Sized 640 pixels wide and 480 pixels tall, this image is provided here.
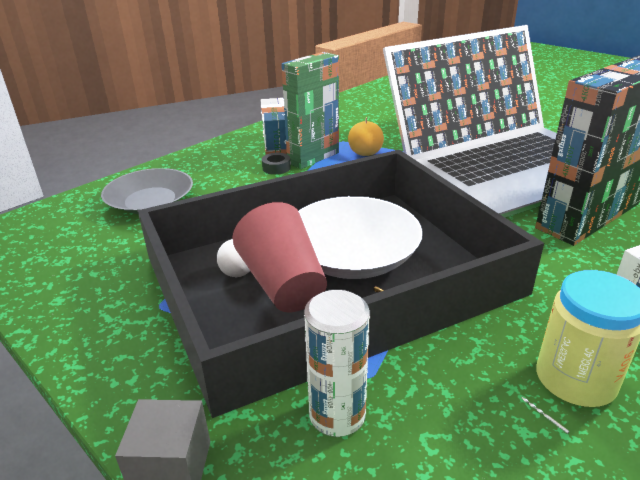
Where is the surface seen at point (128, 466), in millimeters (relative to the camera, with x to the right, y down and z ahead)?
(-150, 178, 425)

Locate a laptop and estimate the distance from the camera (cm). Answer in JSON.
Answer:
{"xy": [474, 114], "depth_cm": 100.2}

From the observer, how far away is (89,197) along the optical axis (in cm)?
89.2

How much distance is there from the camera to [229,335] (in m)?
0.603

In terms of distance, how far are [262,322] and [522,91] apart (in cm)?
73.0

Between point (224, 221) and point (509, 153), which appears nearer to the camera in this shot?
point (224, 221)

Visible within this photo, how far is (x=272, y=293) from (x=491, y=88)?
0.675 m

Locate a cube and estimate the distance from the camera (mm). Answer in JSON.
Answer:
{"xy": [164, 441], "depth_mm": 428}

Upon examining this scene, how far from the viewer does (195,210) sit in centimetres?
72.4

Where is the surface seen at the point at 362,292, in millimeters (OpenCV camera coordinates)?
(52, 64, 662)

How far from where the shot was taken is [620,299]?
18.62 inches

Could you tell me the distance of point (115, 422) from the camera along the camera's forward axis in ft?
1.681

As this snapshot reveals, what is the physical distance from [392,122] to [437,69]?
0.196 meters

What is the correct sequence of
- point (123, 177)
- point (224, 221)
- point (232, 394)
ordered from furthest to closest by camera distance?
point (123, 177) → point (224, 221) → point (232, 394)

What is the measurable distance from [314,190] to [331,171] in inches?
1.47

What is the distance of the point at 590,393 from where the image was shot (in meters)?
0.499

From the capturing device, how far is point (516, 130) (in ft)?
3.424

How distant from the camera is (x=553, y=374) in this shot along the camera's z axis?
0.514 m

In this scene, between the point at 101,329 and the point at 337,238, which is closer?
the point at 101,329
